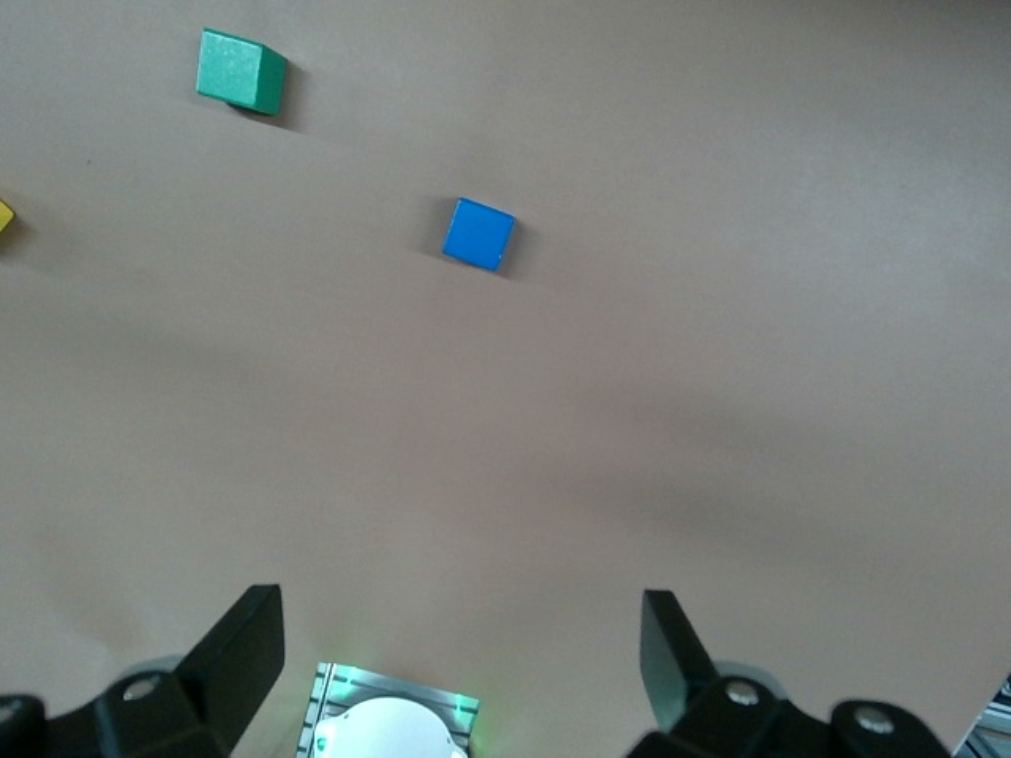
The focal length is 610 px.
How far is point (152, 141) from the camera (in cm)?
54.7
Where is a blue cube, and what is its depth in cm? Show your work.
Pixel: (479, 228)
Endpoints: (468, 263), (487, 207)
Span in pixels = sqrt((487 - 468)^2 + (263 - 207)^2) = 59 px
Physical span: about 4.9 cm
Distance = focal length * physical span / span in pixels = 610 * 4.9 / 59 = 50.7 cm
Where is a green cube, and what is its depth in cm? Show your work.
Pixel: (240, 71)
Endpoints: (232, 102), (249, 42)
Span in pixels = sqrt((249 - 232)^2 + (102 - 42)^2) = 62 px
Physical span: about 4.8 cm
Distance = focal length * physical span / span in pixels = 610 * 4.8 / 62 = 47.2 cm
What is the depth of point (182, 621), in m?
0.699
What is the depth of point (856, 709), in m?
0.100
